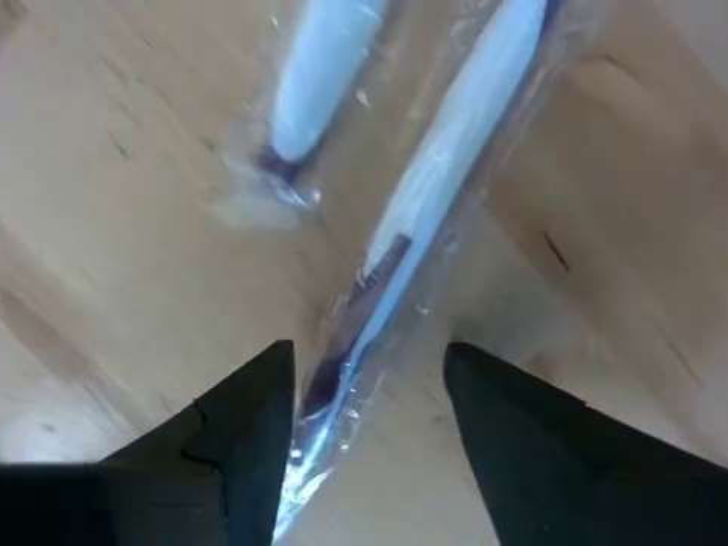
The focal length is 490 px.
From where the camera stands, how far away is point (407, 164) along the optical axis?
0.294 feet

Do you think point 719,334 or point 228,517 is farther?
point 719,334

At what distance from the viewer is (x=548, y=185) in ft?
0.291

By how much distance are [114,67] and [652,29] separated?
0.304 ft

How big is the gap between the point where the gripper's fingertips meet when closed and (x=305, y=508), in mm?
40

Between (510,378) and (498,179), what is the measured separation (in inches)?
1.39

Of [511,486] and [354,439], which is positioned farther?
[354,439]

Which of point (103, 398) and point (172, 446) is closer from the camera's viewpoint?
point (172, 446)

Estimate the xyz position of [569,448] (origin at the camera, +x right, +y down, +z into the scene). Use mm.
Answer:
(27, 23, 66)

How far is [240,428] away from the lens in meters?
0.066

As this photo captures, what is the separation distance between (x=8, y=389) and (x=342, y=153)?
99 mm

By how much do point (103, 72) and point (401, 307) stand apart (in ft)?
0.238

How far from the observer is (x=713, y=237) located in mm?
89

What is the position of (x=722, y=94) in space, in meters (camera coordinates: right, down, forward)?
(0.057, -0.028, 0.082)

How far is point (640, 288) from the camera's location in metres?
0.093

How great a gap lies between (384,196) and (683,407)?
7.1 cm

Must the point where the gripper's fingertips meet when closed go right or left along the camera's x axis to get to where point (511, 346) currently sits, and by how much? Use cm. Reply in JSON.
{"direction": "right", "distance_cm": 2.6}

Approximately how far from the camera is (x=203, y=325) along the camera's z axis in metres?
0.103

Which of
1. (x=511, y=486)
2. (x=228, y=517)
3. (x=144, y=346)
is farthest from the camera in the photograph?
(x=144, y=346)

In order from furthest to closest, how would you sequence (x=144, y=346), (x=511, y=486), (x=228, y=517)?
1. (x=144, y=346)
2. (x=511, y=486)
3. (x=228, y=517)

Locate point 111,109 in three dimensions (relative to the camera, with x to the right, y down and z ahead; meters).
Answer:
(-0.049, -0.032, 0.092)

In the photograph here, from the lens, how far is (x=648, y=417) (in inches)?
3.94

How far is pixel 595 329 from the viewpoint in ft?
0.314

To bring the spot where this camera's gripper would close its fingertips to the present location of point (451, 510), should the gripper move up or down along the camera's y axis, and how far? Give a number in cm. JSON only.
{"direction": "down", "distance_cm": 3.3}

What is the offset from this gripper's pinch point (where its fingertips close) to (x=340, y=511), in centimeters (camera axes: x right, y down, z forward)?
(-0.8, 3.6, 0.5)

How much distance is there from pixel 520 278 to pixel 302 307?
43 mm

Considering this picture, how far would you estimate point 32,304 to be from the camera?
106mm
